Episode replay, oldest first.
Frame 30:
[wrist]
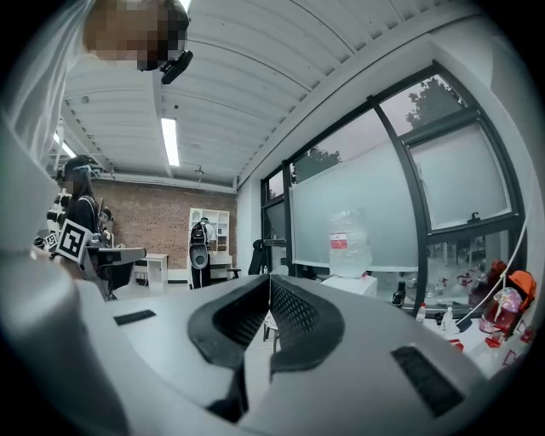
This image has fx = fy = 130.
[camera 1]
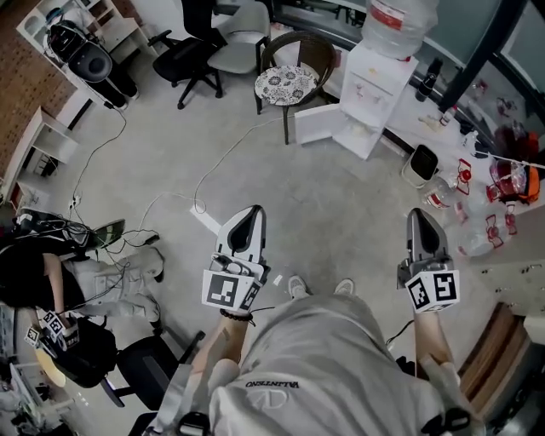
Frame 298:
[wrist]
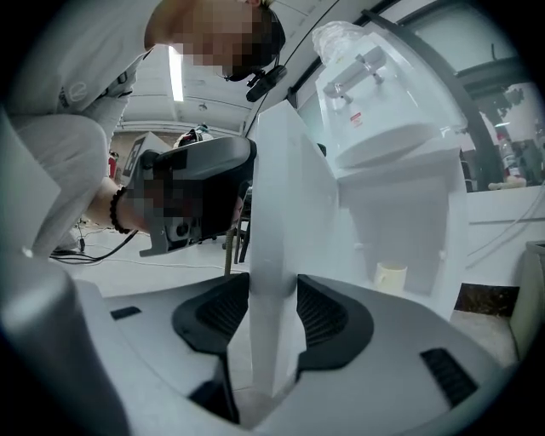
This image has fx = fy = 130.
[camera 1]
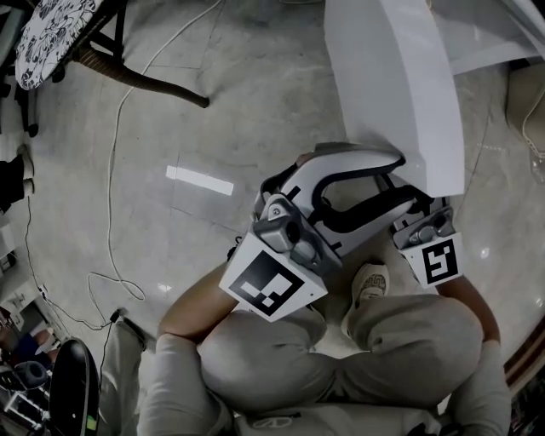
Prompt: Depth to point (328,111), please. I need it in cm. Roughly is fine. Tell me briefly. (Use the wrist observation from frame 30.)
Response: The camera is 125 centimeters from point (328,111).

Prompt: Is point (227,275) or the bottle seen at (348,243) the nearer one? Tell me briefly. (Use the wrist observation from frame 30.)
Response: Pretty sure it's the bottle seen at (348,243).

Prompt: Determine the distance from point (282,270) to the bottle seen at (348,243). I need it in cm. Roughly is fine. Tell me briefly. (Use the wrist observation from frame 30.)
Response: That's roughly 118 centimeters.

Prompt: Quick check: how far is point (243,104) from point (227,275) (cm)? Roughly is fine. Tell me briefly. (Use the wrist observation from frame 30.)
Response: 346 centimeters

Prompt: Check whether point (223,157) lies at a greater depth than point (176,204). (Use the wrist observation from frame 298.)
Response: no

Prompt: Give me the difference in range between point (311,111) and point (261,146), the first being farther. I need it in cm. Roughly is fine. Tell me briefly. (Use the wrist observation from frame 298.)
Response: 124 centimeters farther.

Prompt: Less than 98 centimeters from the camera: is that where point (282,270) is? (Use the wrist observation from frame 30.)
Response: no

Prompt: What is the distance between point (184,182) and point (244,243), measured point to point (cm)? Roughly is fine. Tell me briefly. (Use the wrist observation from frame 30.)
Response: It's about 214 centimeters.

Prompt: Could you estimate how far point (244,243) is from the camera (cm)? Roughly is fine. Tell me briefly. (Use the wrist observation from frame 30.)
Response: About 305 centimeters from the camera.

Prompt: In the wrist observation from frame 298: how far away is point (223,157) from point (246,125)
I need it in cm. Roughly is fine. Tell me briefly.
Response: roughly 374 centimeters

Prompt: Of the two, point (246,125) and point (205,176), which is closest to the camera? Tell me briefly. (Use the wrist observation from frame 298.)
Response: Point (205,176), by the look of it.

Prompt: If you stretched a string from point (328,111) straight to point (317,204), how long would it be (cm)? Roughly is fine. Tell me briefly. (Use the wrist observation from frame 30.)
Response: Somewhere around 121 centimeters.

